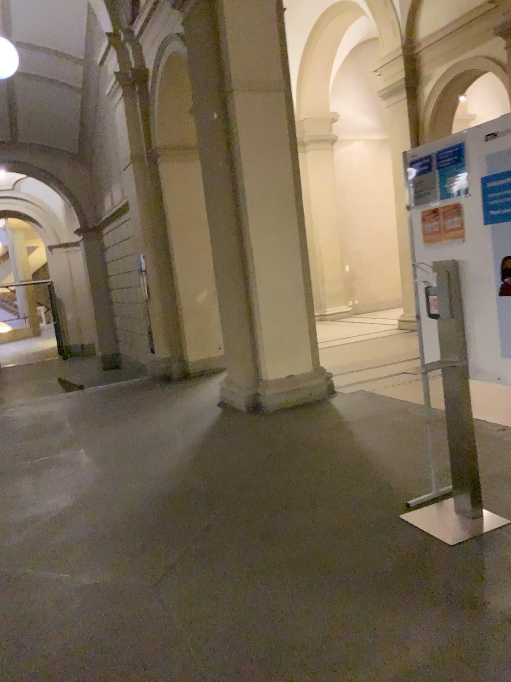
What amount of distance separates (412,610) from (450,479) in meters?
1.11

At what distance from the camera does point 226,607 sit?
241 centimetres

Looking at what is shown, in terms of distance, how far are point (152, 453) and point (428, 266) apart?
281cm

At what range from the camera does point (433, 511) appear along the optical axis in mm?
3008

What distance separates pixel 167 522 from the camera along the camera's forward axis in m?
3.31

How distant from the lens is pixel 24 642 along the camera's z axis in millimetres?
2322

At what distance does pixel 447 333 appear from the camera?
2.87 meters

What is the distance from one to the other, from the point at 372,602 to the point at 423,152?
2.14m

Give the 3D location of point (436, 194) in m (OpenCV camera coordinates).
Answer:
(0.92, -0.70, 2.85)

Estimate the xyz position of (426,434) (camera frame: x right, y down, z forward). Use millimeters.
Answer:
(990, 581, 3262)

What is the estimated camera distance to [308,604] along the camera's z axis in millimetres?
2355

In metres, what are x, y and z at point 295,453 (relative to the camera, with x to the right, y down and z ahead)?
(0.31, 0.90, 4.27)

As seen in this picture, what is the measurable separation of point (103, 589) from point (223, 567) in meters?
0.57

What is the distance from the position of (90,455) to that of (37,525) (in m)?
1.31

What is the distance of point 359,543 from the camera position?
2816 millimetres

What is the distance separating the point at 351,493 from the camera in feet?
11.3

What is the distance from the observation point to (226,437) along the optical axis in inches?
191

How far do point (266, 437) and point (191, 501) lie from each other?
1.26 m
